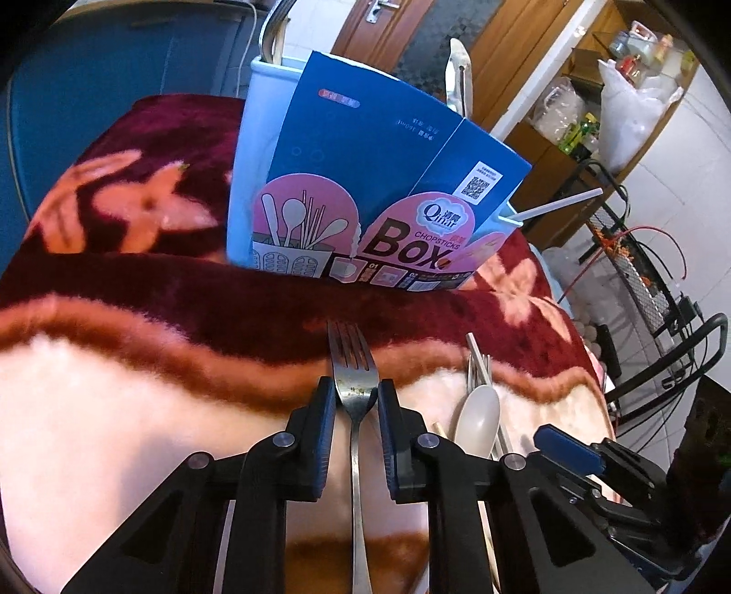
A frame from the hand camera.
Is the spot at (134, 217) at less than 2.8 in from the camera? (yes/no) no
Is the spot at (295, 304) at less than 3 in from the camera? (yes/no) no
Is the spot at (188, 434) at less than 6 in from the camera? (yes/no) yes
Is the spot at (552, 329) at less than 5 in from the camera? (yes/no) no
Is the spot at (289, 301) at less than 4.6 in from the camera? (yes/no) no
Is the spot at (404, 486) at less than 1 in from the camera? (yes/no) no
